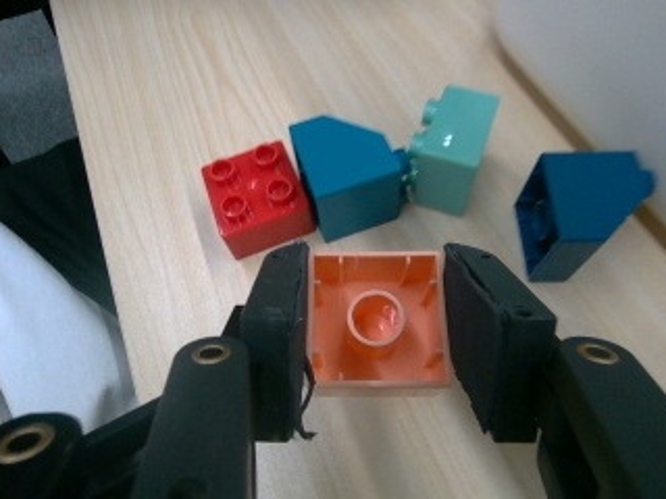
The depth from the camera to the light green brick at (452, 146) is 14 cm.
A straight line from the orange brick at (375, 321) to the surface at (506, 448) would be 6 cm long.
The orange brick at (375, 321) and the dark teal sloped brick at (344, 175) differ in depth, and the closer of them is the orange brick.
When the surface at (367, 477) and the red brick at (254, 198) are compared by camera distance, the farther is the red brick at (254, 198).
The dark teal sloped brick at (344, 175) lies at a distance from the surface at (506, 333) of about 8 cm.
